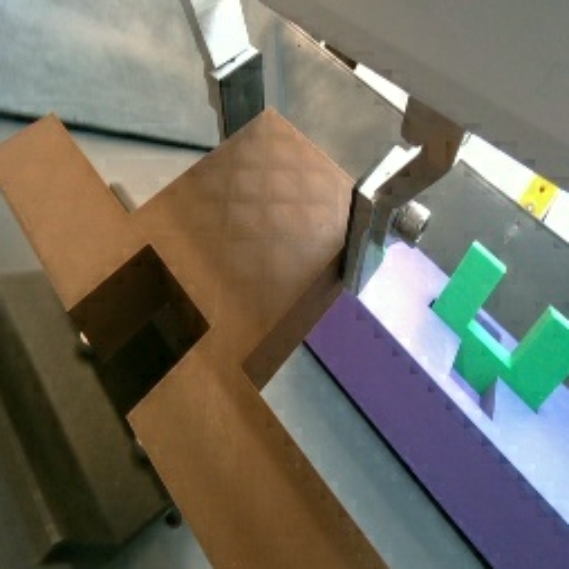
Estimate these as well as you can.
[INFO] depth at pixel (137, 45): 36.5 cm.
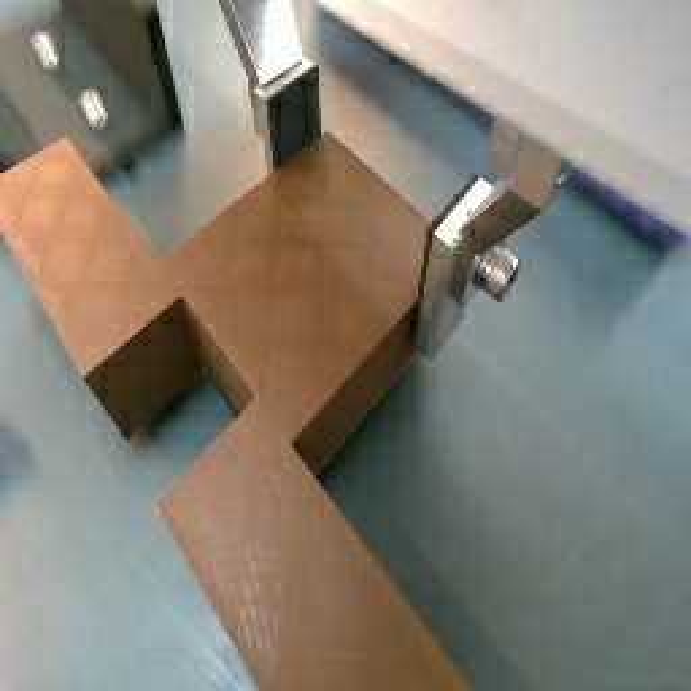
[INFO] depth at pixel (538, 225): 19.3 cm.
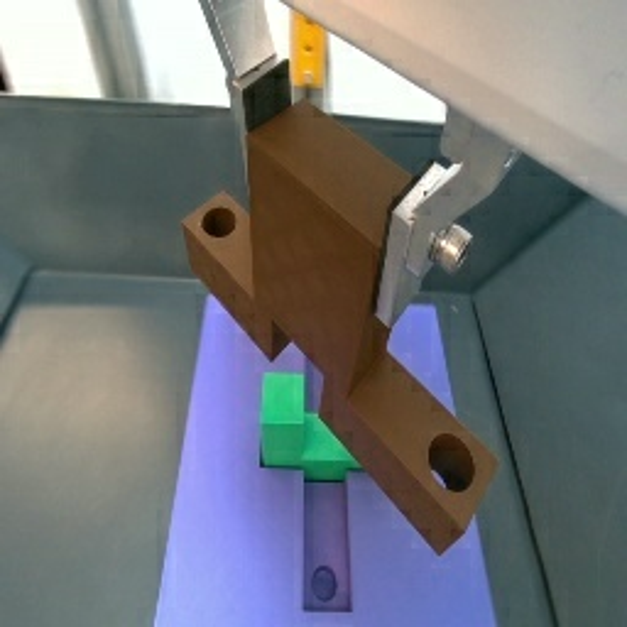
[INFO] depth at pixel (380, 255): 11.8 cm.
